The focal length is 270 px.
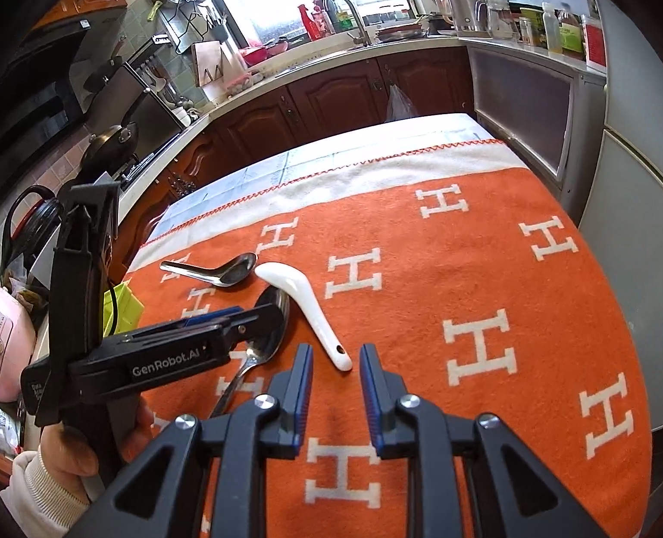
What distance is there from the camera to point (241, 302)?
0.237m

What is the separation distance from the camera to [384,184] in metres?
0.279

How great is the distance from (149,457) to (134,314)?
1.076 ft

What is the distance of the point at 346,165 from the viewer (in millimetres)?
336

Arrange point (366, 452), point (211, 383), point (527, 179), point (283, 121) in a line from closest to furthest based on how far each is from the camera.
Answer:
point (366, 452) → point (211, 383) → point (527, 179) → point (283, 121)

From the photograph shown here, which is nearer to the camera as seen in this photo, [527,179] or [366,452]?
[366,452]

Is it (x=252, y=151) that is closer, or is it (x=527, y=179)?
(x=527, y=179)

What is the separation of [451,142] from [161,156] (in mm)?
770

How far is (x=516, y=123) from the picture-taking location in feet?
1.907

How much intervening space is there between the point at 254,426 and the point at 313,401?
0.102 m

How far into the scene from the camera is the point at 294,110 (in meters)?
0.922

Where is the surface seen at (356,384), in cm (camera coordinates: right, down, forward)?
(1.6, 7.3, 15.5)

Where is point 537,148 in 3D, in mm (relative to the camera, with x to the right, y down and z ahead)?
(580, -355, 520)

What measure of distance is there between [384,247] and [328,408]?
0.449 ft

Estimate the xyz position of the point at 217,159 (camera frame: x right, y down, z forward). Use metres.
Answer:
(-0.467, -0.454, 0.942)

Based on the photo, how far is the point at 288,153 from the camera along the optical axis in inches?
17.62

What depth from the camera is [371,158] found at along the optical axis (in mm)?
330

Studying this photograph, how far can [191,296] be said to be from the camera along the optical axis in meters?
0.274

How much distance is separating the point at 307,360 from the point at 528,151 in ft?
2.744

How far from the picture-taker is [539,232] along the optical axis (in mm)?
172

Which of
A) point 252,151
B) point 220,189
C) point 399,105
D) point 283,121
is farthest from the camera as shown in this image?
point 252,151

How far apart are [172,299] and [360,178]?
27.5 centimetres

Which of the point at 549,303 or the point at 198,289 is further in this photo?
the point at 198,289
